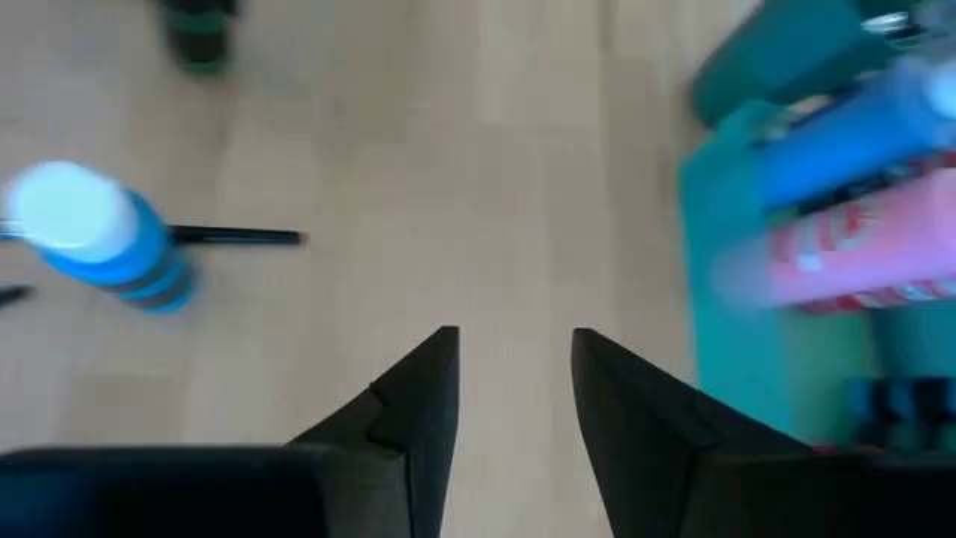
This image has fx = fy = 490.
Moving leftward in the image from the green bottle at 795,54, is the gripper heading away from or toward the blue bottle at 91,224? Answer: Toward.
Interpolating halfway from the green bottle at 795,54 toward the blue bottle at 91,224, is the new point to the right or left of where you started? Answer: Left.
